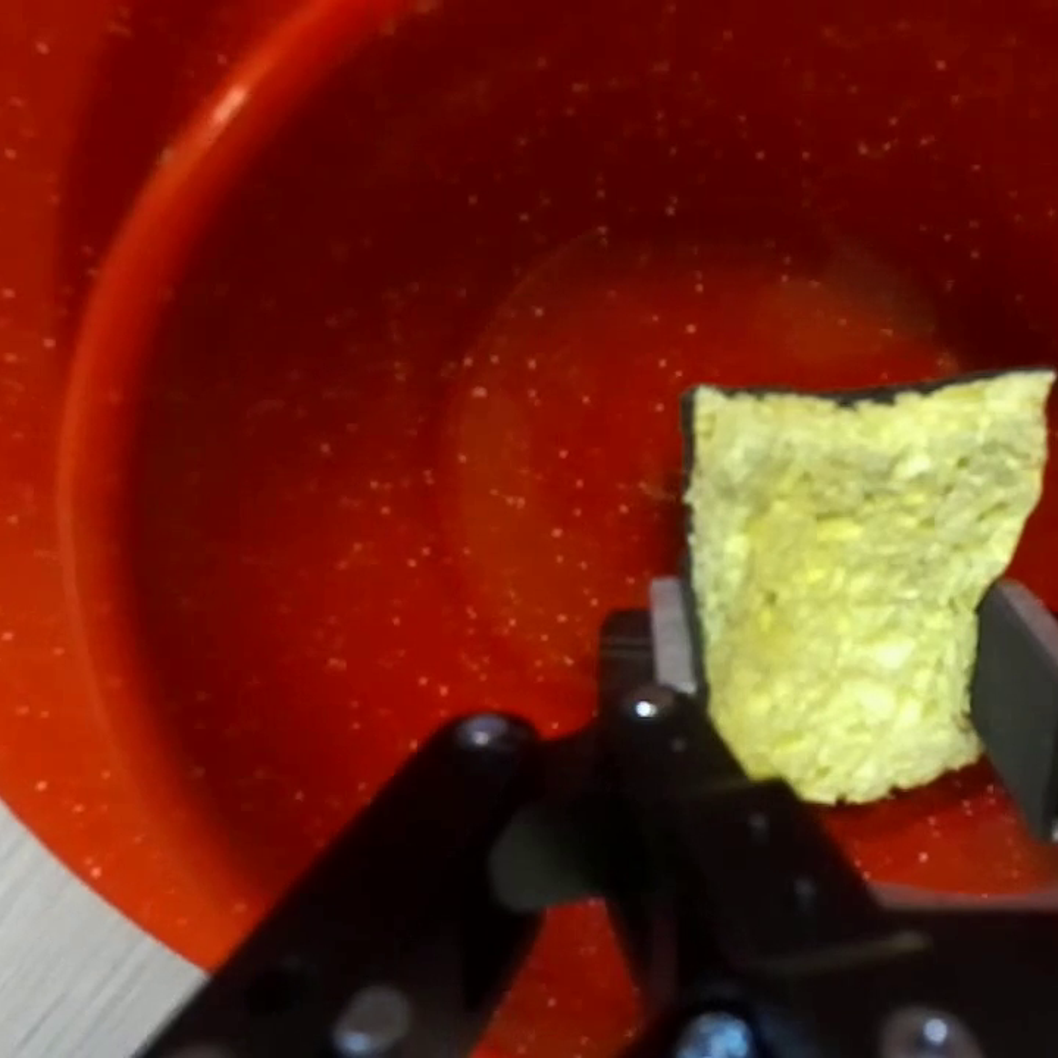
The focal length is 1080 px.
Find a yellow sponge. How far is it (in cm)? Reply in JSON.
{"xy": [867, 573], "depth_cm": 15.6}
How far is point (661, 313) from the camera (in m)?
0.171
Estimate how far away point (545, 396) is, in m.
0.174
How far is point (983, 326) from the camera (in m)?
0.171
